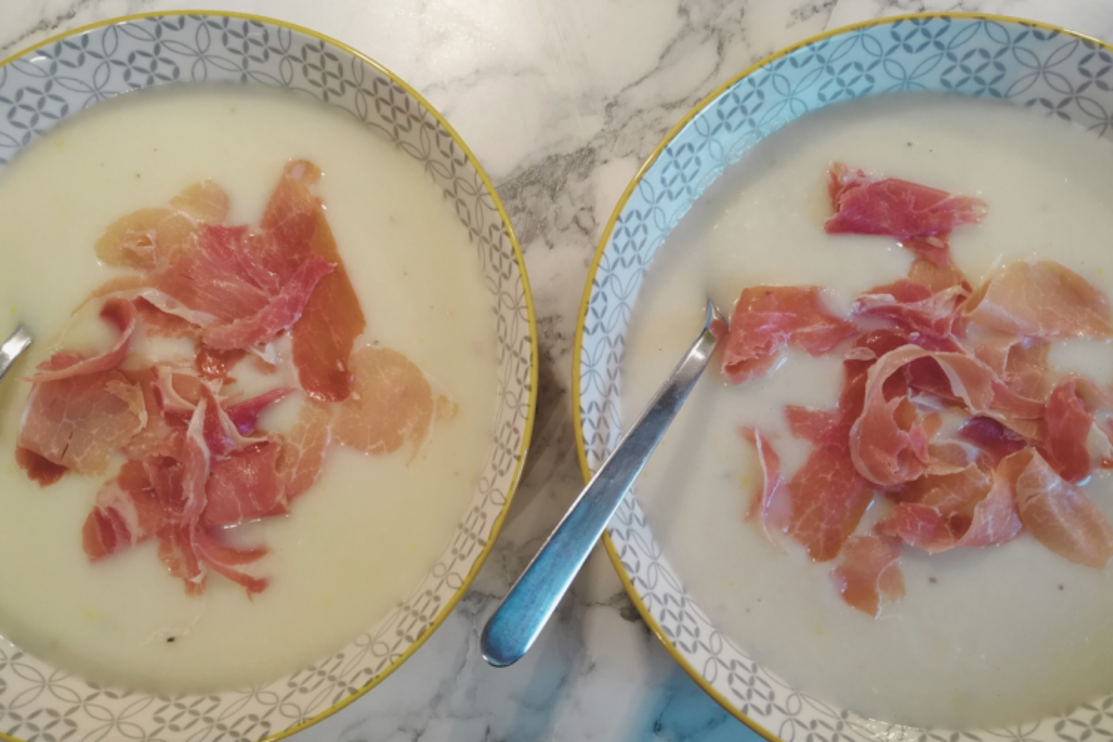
How long is the cured ham slice seen at 330,294 in reality? Answer in a sentence.
Answer:
It's about 82mm long.
Can you tell how far the spoon seen at 591,511 is from the camera? Tell me briefly.
Answer:
Looks like 233mm.
Kindly provide the distance between the cured ham slice seen at 330,294 and the spoon seen at 591,511. Answer in a sentence.
Answer:
They're about 117mm apart.
